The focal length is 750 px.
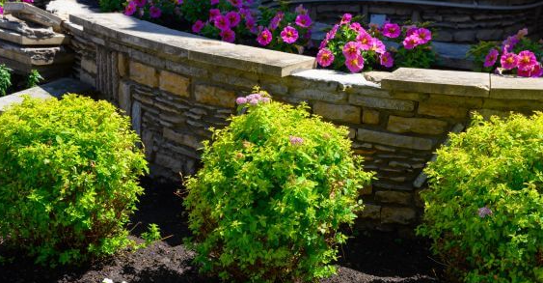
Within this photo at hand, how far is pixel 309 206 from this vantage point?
3139mm

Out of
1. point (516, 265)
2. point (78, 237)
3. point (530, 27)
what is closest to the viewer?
point (516, 265)

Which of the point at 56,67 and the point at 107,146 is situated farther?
the point at 56,67

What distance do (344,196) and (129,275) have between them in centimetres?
113

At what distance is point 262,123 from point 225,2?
2392 millimetres

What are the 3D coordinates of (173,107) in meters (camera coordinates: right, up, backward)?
(-0.61, 0.21, -4.67)

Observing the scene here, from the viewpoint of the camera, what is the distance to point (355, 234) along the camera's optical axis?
4189mm

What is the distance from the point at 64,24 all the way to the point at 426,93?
9.89ft

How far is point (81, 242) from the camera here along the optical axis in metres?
3.63

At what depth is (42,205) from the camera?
3.39 meters

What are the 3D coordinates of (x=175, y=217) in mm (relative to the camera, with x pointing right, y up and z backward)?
(-561, -443, -4408)

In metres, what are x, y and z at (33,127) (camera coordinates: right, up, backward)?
(-1.11, 0.07, -3.53)

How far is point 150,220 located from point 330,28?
1.82 metres

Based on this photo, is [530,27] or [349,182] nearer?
[349,182]

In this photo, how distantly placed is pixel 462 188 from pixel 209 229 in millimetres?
1122

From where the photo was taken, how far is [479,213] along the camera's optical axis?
3034 millimetres

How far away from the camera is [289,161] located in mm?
3152

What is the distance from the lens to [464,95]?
3.87m

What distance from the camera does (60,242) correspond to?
3629 mm

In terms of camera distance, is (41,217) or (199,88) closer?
(41,217)

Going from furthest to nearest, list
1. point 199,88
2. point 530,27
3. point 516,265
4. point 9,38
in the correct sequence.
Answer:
1. point 530,27
2. point 9,38
3. point 199,88
4. point 516,265

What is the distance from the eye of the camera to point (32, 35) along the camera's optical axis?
18.2ft

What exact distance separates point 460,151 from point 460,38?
4.94 meters
